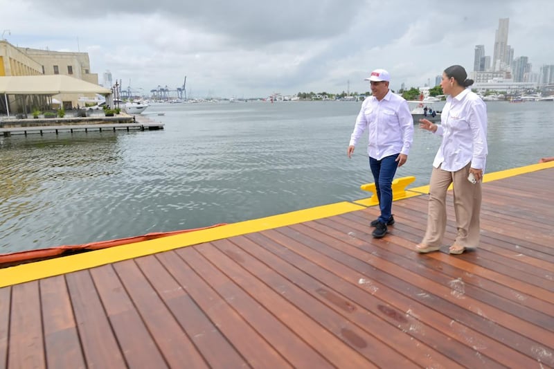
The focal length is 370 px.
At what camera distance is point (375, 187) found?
4.81 metres

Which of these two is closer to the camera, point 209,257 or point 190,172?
point 209,257

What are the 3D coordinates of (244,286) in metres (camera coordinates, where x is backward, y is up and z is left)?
(-2.96, -0.82, 0.26)

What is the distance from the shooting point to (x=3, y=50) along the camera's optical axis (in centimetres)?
4244

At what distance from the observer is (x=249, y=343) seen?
7.43ft

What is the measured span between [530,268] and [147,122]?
41.1 m

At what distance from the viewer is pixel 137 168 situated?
1706 centimetres

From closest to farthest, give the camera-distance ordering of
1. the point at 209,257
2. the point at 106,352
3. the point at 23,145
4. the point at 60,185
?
the point at 106,352 < the point at 209,257 < the point at 60,185 < the point at 23,145

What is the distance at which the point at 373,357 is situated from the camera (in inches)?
83.5

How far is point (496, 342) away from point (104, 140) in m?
29.8

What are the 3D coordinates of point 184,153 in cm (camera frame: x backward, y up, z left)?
(-2152, 182, 539)

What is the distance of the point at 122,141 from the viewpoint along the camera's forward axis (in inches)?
1065

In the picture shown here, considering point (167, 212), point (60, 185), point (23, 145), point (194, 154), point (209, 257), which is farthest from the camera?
point (23, 145)

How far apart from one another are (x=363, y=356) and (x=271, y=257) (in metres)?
1.50

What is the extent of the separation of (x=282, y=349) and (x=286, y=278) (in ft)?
3.01

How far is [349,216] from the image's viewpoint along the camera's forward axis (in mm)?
4719

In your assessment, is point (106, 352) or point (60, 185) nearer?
point (106, 352)

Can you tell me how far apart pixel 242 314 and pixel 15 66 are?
5649cm

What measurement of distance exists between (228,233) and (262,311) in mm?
1614

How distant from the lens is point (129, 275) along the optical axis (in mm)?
3156

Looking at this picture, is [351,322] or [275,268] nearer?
[351,322]

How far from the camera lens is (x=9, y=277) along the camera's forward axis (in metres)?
3.11

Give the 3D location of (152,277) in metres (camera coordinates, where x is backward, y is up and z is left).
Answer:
(-3.11, -0.78, 1.05)
